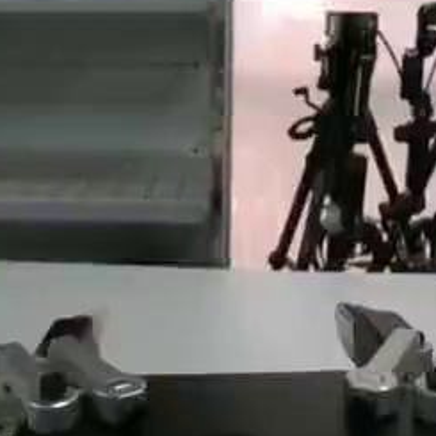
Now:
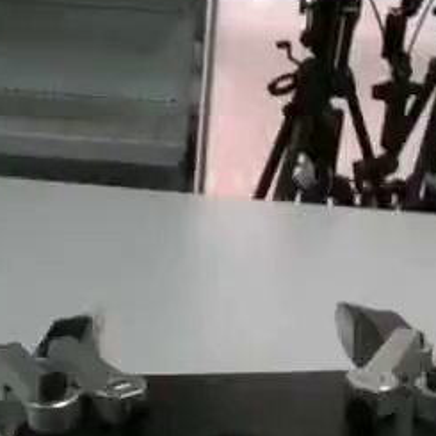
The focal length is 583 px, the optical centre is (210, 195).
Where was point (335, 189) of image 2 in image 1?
[362, 233]
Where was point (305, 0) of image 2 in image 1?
[319, 48]
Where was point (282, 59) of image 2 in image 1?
[300, 104]
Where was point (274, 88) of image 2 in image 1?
[295, 131]
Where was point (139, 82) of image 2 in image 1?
[160, 135]
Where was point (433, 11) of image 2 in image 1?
out of view
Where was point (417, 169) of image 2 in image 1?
out of view
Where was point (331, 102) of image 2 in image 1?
[354, 148]
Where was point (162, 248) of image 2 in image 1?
[200, 339]
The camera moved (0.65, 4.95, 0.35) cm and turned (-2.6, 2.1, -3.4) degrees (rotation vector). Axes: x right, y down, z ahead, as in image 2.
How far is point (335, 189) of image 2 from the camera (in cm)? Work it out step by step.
Match in image 1: (362, 233)
Lens distortion: small
Without the rotation = (362, 233) rotated by (2.6, -2.1, 3.4) degrees = (337, 215)
Parallax in y = 215 - 189 = 26 px
Pixels from centre = 215 - 195 = 20 px
Depth = (focal length * move down - pixels from centre * move ahead) / parallax = (583 * 4.95 - 20 * 0.35) / 26 = (2885.85 - 7) / 26 = 2878.85 / 26 = 110.7 cm
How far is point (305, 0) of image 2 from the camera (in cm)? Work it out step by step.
Match in image 1: (319, 48)
Lens distortion: small
Without the rotation = (319, 48) rotated by (2.6, -2.1, 3.4) degrees = (308, 27)
Parallax in y = 27 - 0 = 27 px
Pixels from centre = 27 - 195 = -168 px
Depth = (focal length * move down - pixels from centre * move ahead) / parallax = (583 * 4.95 - (-168) * 0.35) / 27 = (2885.85 - (-58.8)) / 27 = 2944.65 / 27 = 109.1 cm
